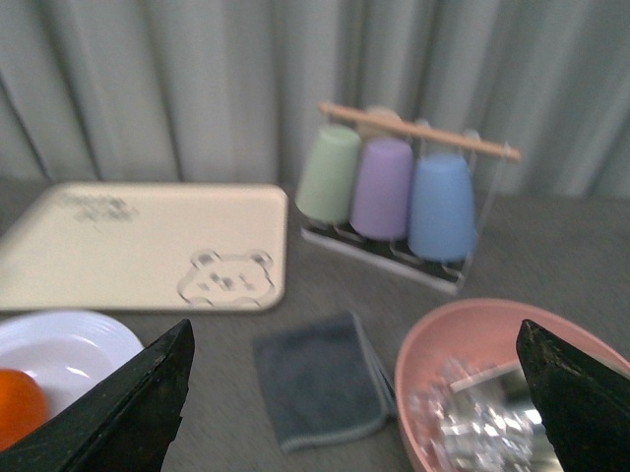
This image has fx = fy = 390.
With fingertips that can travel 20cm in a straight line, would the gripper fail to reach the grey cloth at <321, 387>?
Yes.

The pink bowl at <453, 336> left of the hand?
No.

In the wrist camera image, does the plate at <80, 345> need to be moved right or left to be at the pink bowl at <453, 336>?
right

